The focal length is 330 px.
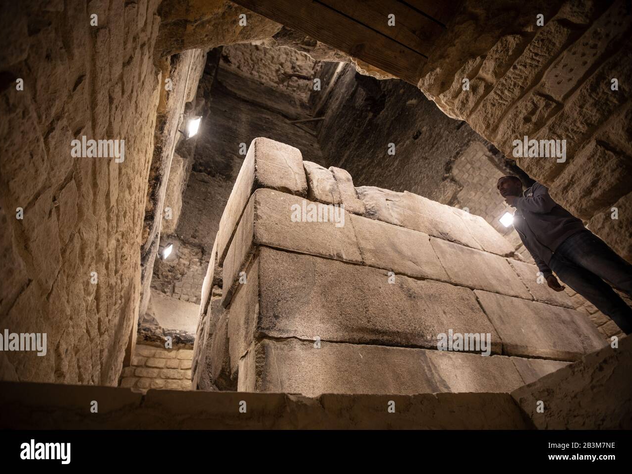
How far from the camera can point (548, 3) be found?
64.9 inches

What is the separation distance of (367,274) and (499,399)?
134 centimetres

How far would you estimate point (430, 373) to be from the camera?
227cm

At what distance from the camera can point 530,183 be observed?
5.31 meters

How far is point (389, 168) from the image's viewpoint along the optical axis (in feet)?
33.9

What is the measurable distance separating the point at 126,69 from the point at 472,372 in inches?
115

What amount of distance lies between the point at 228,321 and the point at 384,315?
50.6 inches

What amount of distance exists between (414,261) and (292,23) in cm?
216

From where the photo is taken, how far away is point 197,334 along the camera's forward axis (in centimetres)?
437

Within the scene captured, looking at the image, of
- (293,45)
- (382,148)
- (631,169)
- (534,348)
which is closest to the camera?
(631,169)

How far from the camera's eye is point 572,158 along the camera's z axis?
1.63 meters

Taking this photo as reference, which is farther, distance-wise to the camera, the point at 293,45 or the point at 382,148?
the point at 382,148

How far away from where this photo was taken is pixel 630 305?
4.20 m

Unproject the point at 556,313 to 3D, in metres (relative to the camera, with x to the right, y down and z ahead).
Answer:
(2.65, 0.84, 3.61)

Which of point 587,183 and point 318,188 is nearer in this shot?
point 587,183

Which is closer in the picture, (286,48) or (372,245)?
(372,245)

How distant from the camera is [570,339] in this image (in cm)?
333

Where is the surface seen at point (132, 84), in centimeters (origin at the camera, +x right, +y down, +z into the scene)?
(-101, -84, 181)

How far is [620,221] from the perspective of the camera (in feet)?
4.88

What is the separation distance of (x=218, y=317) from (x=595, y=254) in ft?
10.8

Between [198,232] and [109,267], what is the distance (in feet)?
23.9

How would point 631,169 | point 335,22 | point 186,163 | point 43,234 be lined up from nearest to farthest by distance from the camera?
point 43,234 → point 631,169 → point 335,22 → point 186,163

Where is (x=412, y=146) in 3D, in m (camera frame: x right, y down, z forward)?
(2.78, -2.62, 9.46)
